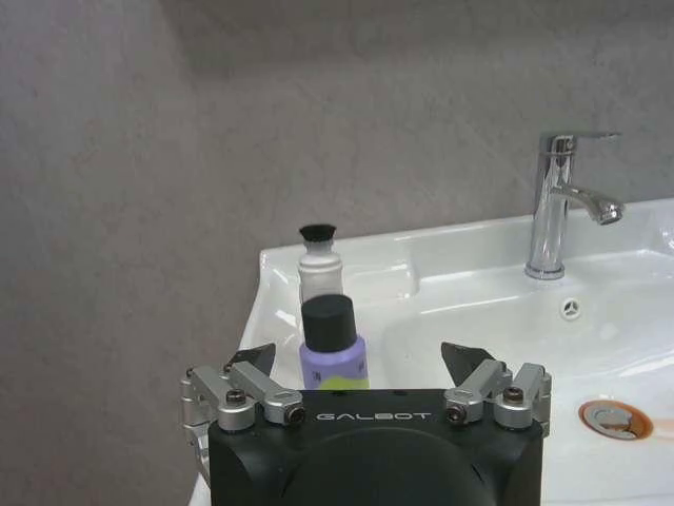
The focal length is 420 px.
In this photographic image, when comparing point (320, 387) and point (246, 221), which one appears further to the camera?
point (246, 221)

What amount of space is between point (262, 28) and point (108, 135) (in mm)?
246

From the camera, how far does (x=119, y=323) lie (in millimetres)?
627

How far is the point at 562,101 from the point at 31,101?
0.713 m

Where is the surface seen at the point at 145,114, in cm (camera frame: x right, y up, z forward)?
(-25.6, 19.0, 54.1)

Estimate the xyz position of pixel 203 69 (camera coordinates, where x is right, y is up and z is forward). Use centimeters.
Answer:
(-17.6, 24.4, 52.9)

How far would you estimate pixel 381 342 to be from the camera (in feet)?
1.544

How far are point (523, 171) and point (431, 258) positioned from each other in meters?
0.188

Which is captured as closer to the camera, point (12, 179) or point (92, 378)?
point (12, 179)

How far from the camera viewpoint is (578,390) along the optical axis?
51.6 centimetres

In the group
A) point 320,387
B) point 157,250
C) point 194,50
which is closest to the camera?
point 320,387

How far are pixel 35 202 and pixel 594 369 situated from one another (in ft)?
2.566

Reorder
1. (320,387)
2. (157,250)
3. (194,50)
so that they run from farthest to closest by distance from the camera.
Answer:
1. (157,250)
2. (194,50)
3. (320,387)

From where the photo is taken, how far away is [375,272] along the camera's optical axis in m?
0.583

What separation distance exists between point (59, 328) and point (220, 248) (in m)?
0.281

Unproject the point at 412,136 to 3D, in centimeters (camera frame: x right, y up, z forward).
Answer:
(10.0, 17.0, 57.7)

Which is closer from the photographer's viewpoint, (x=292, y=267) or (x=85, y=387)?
(x=292, y=267)

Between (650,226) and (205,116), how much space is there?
66.2cm

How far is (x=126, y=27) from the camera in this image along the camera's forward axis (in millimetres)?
510

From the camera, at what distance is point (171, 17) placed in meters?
0.510

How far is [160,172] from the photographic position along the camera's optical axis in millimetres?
564

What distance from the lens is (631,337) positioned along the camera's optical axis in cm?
54.0

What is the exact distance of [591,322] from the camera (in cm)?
53.7
